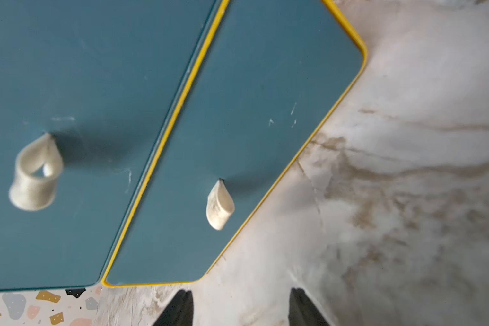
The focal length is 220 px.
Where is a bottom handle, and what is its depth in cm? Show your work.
Pixel: (220, 205)
Edges: (208, 222), (228, 192)
Size in the image = √((228 - 208)² + (222 - 192)²) = 36 px
True size ≈ 1.8 cm
Distance = focal length × true size / size in the image = 220 × 1.8 / 36 = 11.0 cm
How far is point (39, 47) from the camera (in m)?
0.064
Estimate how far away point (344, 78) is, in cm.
10.6
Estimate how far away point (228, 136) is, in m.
0.103
